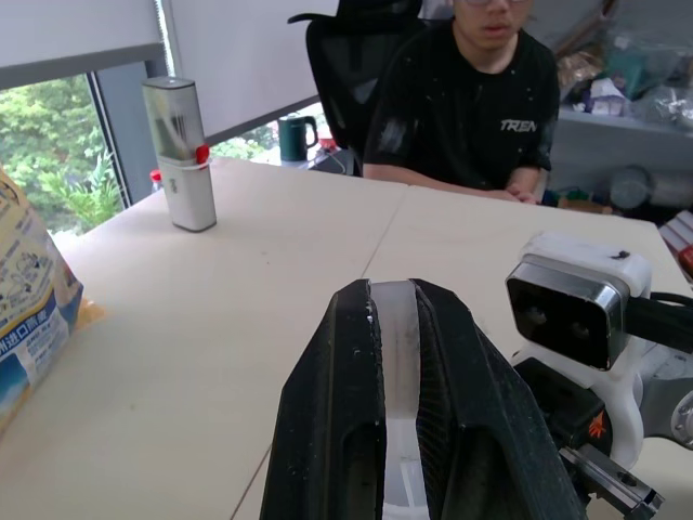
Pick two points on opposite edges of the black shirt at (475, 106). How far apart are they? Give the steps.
True span ~ 40.3 cm
Edges: (381, 95), (556, 117)
Span in the image = sqrt((556 - 381)**2 + (117 - 95)**2) = 176 px
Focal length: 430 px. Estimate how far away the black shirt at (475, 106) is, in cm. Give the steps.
Depth = focal length * true span / span in the image = 430 * 40.3 / 176 = 98.5 cm
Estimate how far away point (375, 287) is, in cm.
9.2
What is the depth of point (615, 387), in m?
0.17
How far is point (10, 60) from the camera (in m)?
0.65
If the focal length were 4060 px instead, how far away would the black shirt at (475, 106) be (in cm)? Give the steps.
Depth = focal length * true span / span in the image = 4060 * 40.3 / 176 = 929.6 cm
